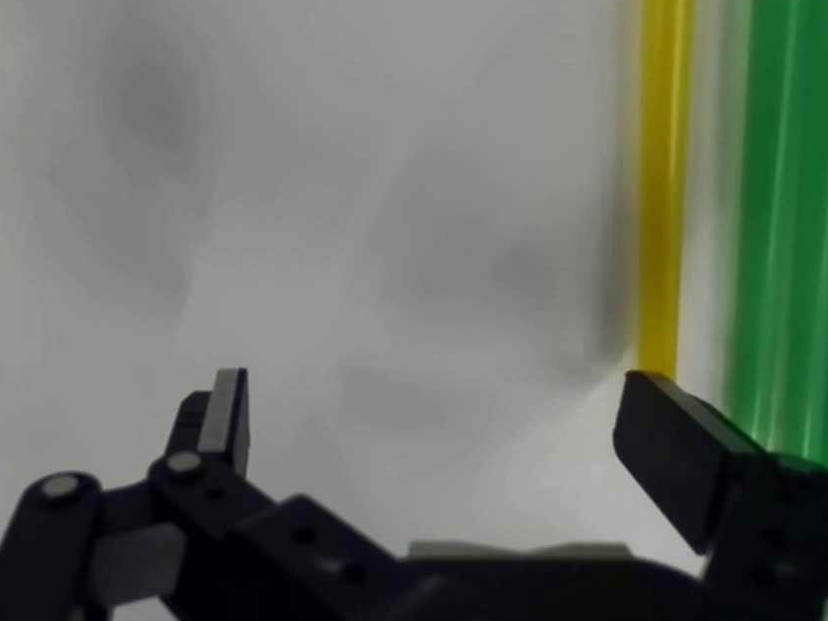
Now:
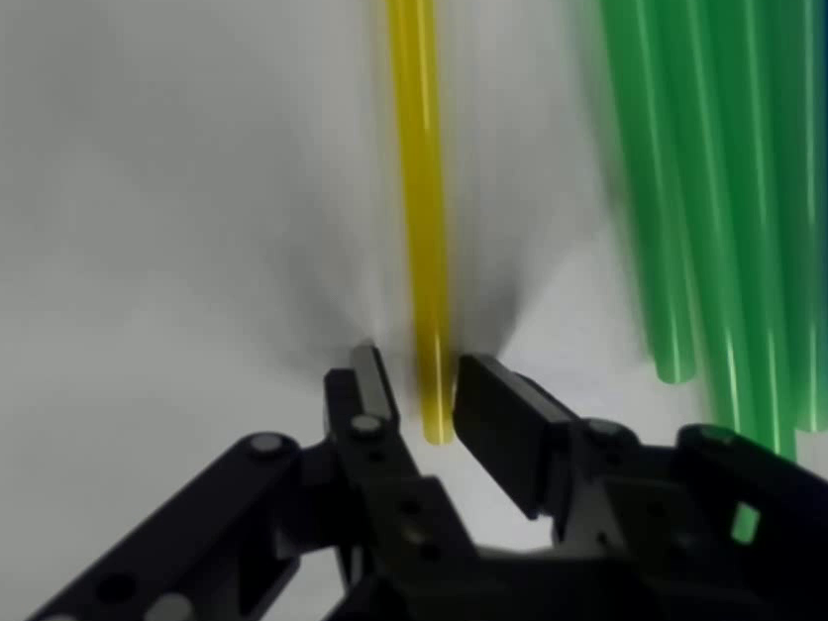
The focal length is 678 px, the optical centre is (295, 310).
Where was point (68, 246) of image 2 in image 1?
[283, 251]
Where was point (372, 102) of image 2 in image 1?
[610, 126]
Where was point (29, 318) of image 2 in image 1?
[232, 316]
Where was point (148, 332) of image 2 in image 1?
[342, 337]
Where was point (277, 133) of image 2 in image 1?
[508, 153]
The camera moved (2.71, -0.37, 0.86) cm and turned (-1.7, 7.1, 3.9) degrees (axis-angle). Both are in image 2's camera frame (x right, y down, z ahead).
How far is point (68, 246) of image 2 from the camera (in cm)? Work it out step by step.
Match in image 1: (283, 251)
Lens distortion: small
Without the rotation = (283, 251) rotated by (1.7, -7.1, -3.9) degrees = (193, 234)
Parallax in x = 193 - 68 = 125 px
Pixels from centre = 193 - 295 = -102 px
Depth = (focal length × move right - pixels from centre × move ahead) / parallax = (678 × 2.71 - (-102) × 0.86) / 125 = (1837.38 - (-87.72)) / 125 = 1925.1 / 125 = 15.4 cm
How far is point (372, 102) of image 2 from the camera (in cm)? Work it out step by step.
Match in image 1: (610, 126)
Lens distortion: small
Without the rotation = (610, 126) rotated by (1.7, -7.1, -3.9) degrees = (502, 96)
Parallax in x = 502 - 372 = 130 px
Pixels from centre = 502 - 295 = 207 px
Depth = (focal length × move right - pixels from centre × move ahead) / parallax = (678 × 2.71 - 207 × 0.86) / 130 = (1837.38 - 178.02) / 130 = 1659.36 / 130 = 12.8 cm
